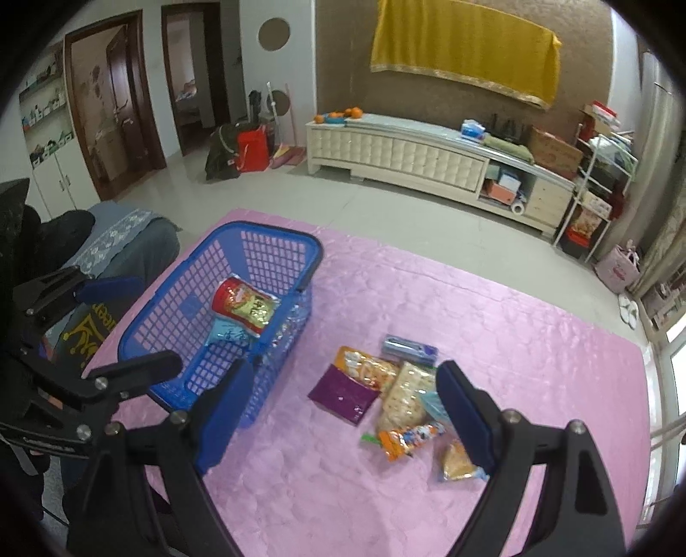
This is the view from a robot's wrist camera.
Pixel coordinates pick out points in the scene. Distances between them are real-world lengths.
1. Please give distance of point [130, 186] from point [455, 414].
Looks like 123.1 in.
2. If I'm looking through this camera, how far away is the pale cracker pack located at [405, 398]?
I'd estimate 12.0 in.
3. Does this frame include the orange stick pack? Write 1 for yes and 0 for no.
1
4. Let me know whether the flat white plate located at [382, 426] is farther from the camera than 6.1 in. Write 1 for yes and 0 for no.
I can't tell, because I don't see any flat white plate.
